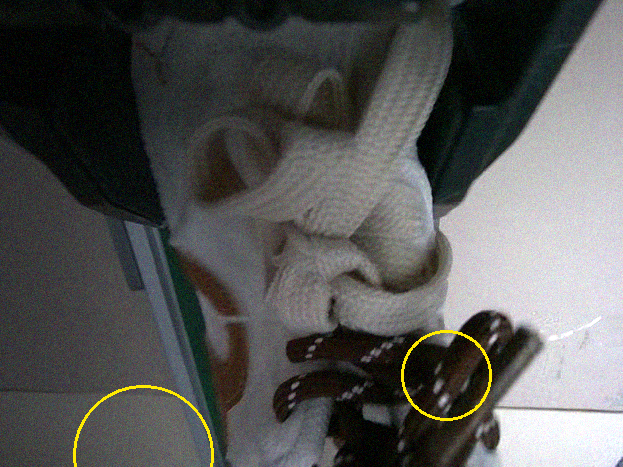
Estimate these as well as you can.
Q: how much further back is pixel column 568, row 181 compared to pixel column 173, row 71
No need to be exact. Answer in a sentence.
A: Depth difference is 12 cm.
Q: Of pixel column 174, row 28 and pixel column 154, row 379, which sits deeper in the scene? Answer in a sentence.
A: Pixel column 154, row 379 sits farther back.
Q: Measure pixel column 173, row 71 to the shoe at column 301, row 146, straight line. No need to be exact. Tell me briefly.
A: Somewhere around 4 cm.
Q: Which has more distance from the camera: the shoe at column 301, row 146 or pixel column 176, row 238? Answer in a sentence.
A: It would be pixel column 176, row 238.
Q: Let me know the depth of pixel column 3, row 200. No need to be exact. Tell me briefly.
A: Somewhere near 18 cm.
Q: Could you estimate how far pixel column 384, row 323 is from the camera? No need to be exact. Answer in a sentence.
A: I'd say 7 cm.
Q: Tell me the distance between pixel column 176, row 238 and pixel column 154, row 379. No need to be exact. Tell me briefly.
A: ~18 cm
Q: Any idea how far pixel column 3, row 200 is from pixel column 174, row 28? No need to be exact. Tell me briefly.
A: Around 16 cm, point to point.
